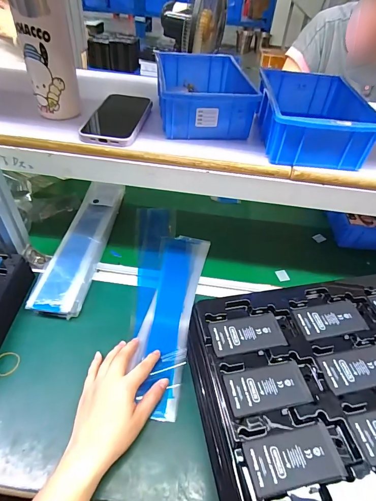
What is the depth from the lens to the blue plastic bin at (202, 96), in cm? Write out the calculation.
Edge pixels: (158, 96), (261, 96)
Physical span across the line of sight ≈ 16.2 cm
Span in the image = 261 - 158 = 103 px
Focal length ≈ 310 px
Distance = focal length · physical span / span in the image = 310 · 16.2 / 103 = 48.8 cm
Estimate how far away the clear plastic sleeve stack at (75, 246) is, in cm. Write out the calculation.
Edge pixels: (102, 183), (50, 314)
Physical span across the line of sight ≈ 26.6 cm
Span in the image = √((102 - 50)² + (314 - 183)²) = 141 px
Distance = focal length · physical span / span in the image = 310 · 26.6 / 141 = 58.5 cm
